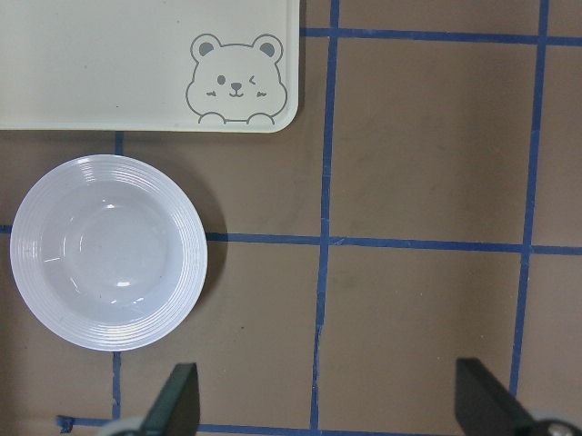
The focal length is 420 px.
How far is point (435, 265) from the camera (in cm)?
50.0
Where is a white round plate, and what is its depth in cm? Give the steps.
Pixel: (107, 240)
Edge pixels: (11, 252), (206, 252)
Size in the image = 206 − 11 = 195 px
True size ≈ 22.1 cm
Depth = focal length × true size ÷ size in the image = 420 × 22.1 ÷ 195 = 47.6 cm
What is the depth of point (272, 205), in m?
0.497
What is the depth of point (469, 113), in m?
0.484
